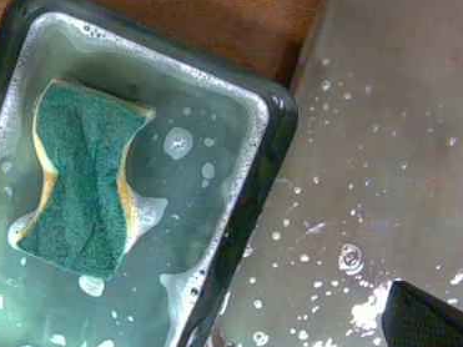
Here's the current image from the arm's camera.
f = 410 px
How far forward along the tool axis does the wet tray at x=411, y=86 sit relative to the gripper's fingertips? 23.7 cm.
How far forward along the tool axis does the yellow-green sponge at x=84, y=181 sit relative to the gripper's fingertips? 15.1 cm.
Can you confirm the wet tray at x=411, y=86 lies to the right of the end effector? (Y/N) Y.
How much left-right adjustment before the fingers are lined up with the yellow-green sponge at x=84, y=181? 6.6 cm left.
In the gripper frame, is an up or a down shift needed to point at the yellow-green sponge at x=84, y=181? Down.
